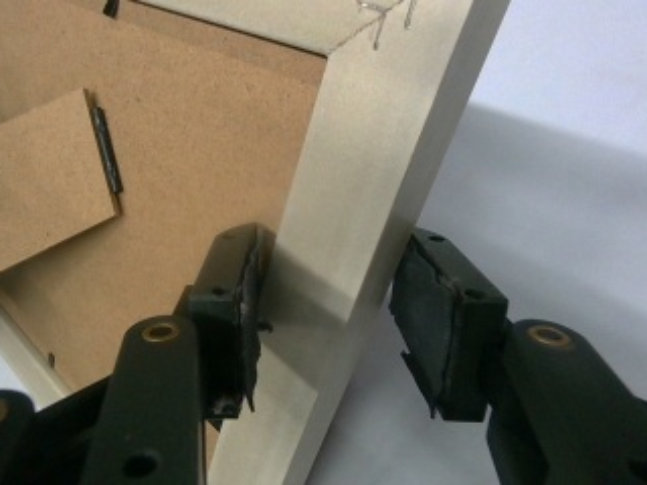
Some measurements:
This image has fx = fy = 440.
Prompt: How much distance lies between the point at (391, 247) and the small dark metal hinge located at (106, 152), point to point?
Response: 12.2 centimeters

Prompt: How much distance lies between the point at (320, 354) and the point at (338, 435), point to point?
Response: 8.8 centimeters

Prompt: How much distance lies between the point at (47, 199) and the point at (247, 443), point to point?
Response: 12.1 centimeters

